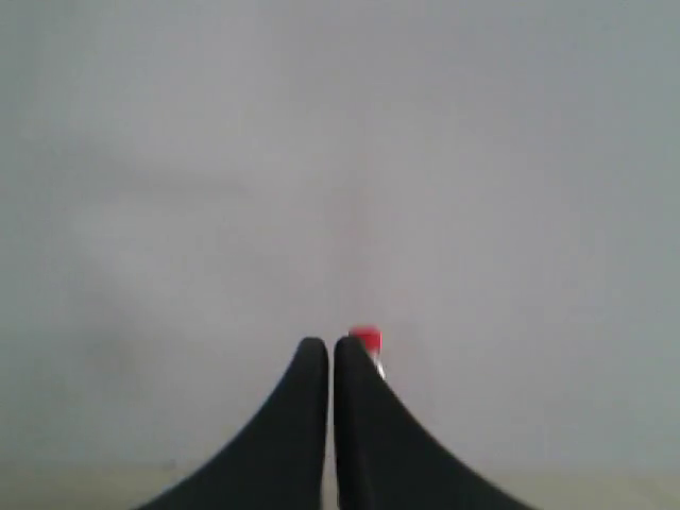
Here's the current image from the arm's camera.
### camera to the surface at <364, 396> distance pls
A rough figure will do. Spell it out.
nine centimetres

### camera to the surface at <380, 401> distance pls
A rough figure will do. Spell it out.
nine centimetres

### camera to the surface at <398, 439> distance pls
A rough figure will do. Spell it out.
eight centimetres

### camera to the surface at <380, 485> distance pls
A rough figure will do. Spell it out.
six centimetres

